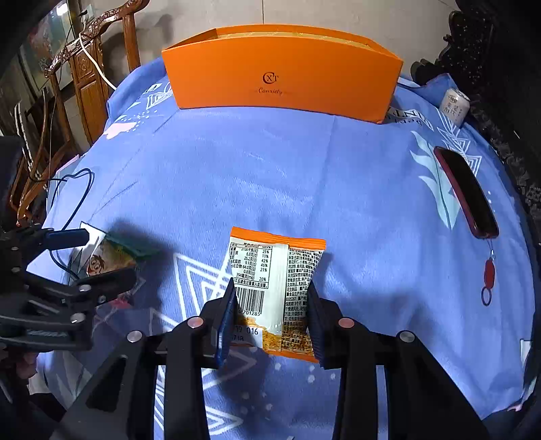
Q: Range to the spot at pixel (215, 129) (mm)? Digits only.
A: 251
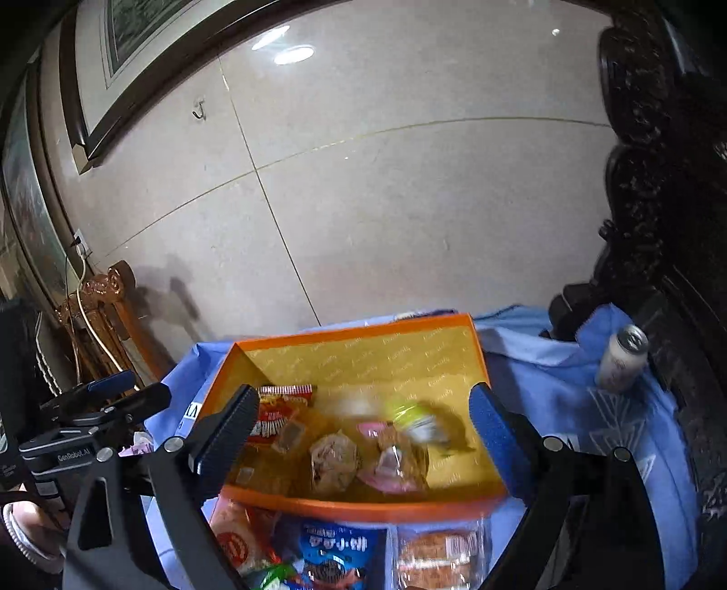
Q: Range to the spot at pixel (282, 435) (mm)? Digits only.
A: 306
